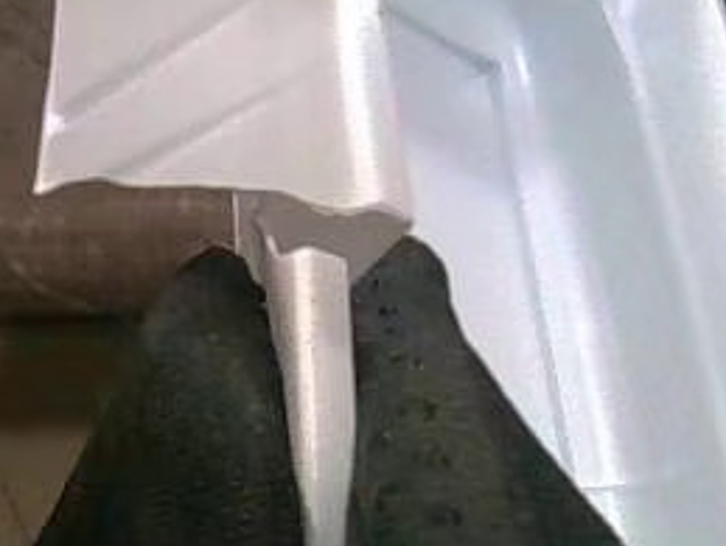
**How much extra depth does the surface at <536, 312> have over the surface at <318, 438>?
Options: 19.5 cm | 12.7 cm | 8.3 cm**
12.7 cm

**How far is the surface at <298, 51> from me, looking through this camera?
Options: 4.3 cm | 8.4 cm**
8.4 cm

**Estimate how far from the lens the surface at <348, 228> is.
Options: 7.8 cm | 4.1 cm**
7.8 cm

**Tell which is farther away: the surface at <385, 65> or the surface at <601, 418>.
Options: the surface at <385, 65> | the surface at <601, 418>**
the surface at <601, 418>

